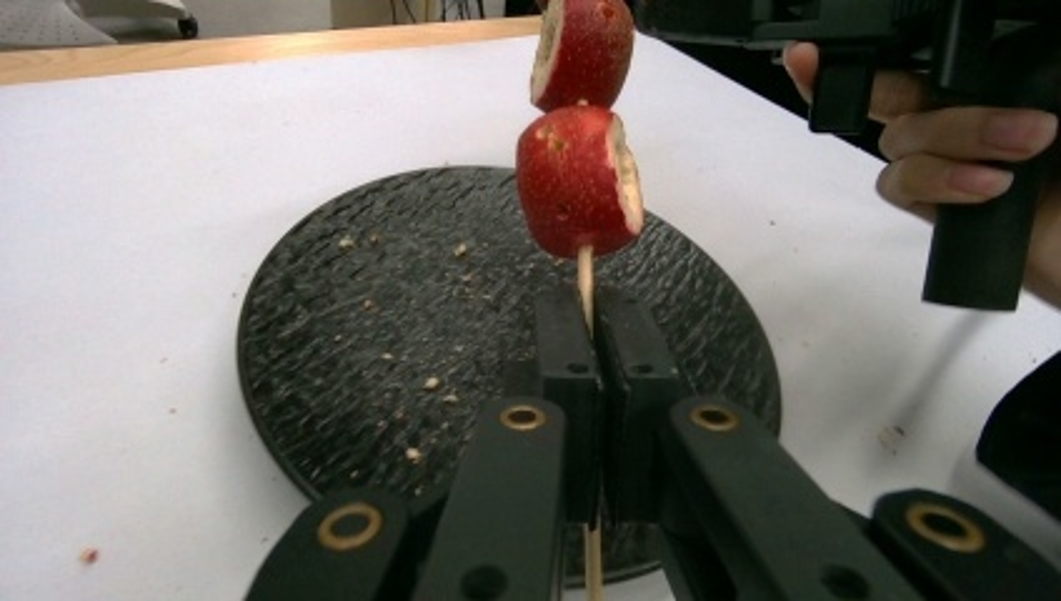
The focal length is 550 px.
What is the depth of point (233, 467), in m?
0.174
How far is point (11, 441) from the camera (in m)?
0.168
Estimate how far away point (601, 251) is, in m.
0.101
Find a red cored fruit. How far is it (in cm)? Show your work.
Position in the image: (576, 169)
Edges: (565, 107), (588, 246)
Size in the image = sqrt((588 - 565)**2 + (246 - 107)**2) = 141 px
Real size ~ 2.4 cm
Depth = focal length * real size / size in the image = 550 * 2.4 / 141 = 9.4 cm
